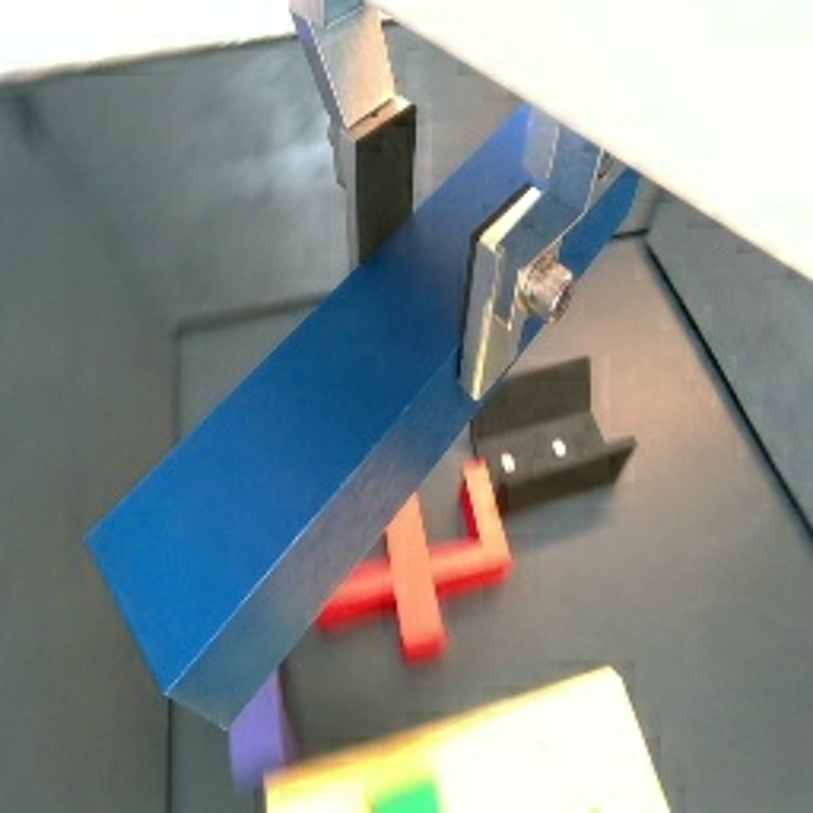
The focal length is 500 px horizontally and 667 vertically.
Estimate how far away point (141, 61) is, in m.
0.49
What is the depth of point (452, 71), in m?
0.62
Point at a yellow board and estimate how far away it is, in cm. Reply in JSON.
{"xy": [573, 747], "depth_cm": 30.6}
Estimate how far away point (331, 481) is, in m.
0.14
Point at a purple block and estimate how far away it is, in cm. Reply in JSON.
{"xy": [262, 741], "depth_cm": 29.4}
